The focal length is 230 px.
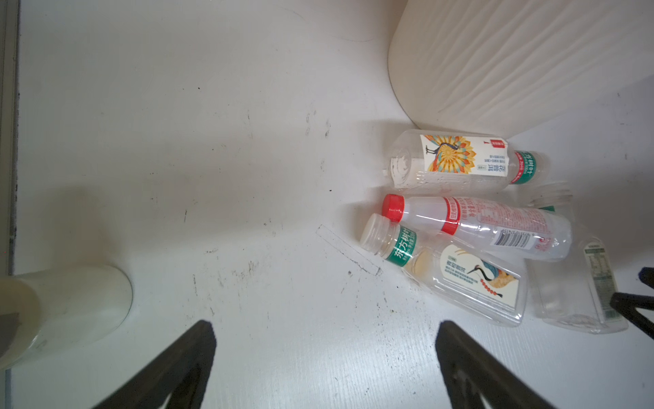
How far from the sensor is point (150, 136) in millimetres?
250

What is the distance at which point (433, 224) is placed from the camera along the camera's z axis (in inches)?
9.87

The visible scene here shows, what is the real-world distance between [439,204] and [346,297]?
5.57 inches

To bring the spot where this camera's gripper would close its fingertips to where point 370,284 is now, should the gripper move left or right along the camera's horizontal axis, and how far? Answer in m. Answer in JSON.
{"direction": "right", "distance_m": 0.052}

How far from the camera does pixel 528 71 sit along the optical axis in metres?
0.19

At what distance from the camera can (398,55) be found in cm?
29.4

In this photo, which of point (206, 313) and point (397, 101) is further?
point (397, 101)

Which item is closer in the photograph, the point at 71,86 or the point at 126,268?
the point at 126,268

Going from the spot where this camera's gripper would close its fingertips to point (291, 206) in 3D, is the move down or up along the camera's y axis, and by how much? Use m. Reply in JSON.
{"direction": "up", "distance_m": 0.049}

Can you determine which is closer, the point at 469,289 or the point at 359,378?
the point at 469,289

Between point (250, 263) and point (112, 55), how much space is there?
0.893ft

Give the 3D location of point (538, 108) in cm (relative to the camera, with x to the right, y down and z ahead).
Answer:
(20.5, -8.6, 21.9)

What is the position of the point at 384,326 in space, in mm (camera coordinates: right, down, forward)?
(66, 128, 256)

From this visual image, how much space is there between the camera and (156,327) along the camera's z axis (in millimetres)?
218

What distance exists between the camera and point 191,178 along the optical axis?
9.82 inches

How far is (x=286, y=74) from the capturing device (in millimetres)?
294

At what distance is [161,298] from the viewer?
22.3cm

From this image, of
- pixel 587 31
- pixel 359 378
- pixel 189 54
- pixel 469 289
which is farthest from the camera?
pixel 189 54

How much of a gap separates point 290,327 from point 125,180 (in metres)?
0.22

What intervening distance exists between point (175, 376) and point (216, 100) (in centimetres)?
27.3

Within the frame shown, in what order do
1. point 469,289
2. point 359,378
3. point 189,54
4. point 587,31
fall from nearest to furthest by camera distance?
point 587,31
point 469,289
point 359,378
point 189,54

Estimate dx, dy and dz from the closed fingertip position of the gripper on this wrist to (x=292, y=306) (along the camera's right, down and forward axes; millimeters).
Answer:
(-35, 50, 149)

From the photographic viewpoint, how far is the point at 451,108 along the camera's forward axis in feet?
0.85

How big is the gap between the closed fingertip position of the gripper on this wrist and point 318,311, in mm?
163

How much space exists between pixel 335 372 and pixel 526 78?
314 millimetres

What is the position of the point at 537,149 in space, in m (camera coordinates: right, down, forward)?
(0.321, -0.079, 0.346)

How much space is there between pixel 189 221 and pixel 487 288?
0.999 feet
